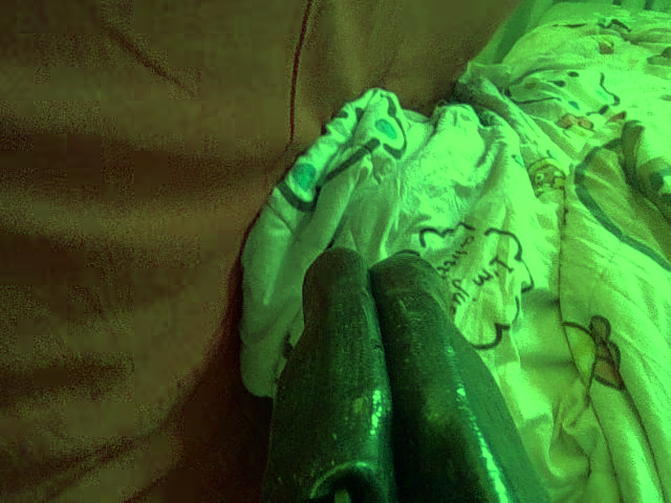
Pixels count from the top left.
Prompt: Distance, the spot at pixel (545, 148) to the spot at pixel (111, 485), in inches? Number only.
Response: 21.2

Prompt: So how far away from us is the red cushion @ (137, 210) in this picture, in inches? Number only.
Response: 7.3

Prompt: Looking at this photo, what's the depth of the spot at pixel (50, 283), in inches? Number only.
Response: 6.7

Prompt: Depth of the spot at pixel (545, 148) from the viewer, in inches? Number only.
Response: 19.6

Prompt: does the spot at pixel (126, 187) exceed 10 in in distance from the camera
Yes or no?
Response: no

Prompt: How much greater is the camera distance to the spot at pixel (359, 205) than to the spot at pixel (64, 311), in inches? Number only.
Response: 7.3

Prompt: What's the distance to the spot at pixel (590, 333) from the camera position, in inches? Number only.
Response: 13.0

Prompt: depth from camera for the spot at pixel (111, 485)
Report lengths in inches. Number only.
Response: 12.1

